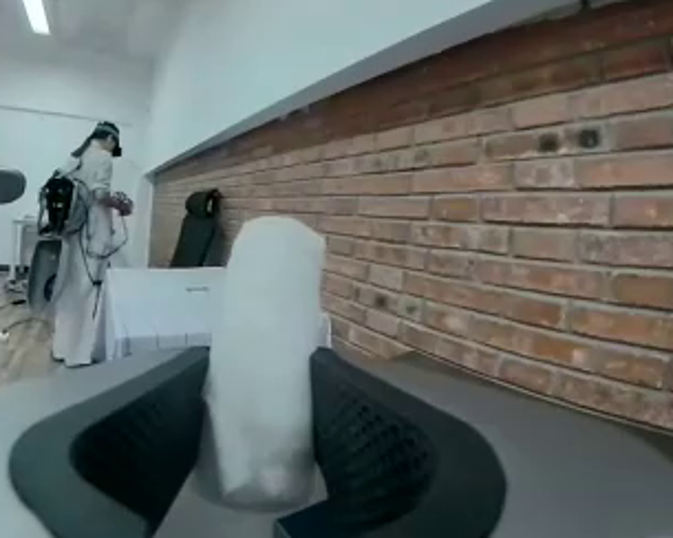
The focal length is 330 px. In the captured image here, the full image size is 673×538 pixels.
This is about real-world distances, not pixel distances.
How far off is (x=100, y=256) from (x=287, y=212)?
4.174 ft

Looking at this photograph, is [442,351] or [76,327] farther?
[76,327]

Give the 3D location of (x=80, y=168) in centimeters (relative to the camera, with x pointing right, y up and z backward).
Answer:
(-147.2, 52.4, -150.0)

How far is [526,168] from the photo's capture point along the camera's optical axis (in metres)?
0.566

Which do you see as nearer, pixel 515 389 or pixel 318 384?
pixel 318 384

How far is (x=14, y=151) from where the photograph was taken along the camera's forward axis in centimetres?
257.7

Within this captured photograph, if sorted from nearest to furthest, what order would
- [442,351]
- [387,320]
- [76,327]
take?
[442,351] < [387,320] < [76,327]

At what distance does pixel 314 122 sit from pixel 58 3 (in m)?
3.479

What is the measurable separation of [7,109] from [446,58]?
4.617 m

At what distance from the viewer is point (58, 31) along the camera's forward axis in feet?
7.863

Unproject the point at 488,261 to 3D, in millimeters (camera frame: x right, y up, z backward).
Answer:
(293, 7, -645)

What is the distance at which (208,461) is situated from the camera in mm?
97

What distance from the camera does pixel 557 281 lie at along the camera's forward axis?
547 millimetres

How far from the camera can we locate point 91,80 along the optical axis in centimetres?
295.6

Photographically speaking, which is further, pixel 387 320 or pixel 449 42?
pixel 387 320

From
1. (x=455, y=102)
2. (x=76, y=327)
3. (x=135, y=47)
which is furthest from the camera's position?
(x=135, y=47)

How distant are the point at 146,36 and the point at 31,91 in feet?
5.347

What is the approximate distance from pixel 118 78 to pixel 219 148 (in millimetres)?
3020

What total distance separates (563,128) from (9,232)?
471.2cm

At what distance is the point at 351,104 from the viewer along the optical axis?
2.938 feet

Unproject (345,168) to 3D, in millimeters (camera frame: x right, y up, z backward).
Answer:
(32, 286, -939)

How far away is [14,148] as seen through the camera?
8.425ft

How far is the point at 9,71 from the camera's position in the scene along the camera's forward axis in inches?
89.47
